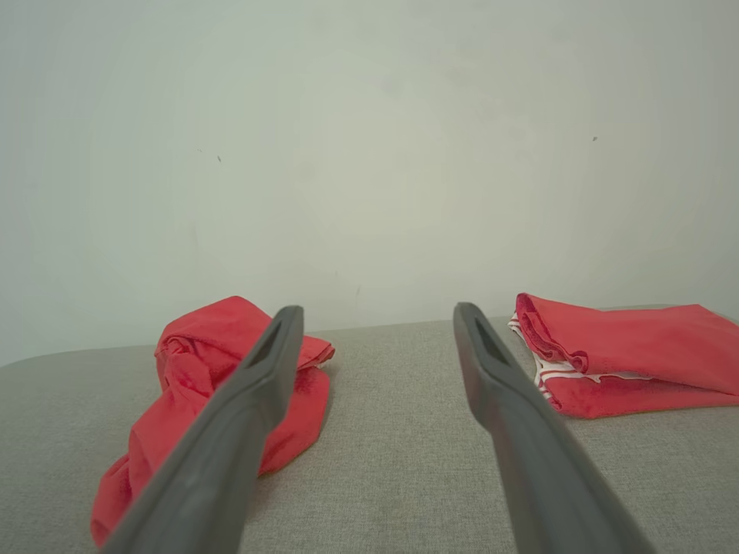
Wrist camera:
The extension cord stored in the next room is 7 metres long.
Compare the depth of point (691,442) and the folded red garment at (654,353); which is closer to the camera? Reply in plain English.
Answer: Point (691,442) is closest.
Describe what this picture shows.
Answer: Two gripper fingers reach over a grey fabric-like surface with a crumpled red cloth on the left and a folded red cloth with white stripes on the right, in front of a plain pale wall.
what is distance of point (355,55) to the camera
Reply in plain English.
Answer: That's 55.7 cm.
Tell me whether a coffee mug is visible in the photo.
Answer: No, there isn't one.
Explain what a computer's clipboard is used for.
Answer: It temporarily holds copied or cut data so that it can be pasted somewhere else.
Estimate the camera's range to point (599,251). Reply in plain English.
Answer: Depth: 57.4 cm.
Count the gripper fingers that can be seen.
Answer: Two gripper fingers.
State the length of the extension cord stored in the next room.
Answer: The extension cord is 7 metres long.
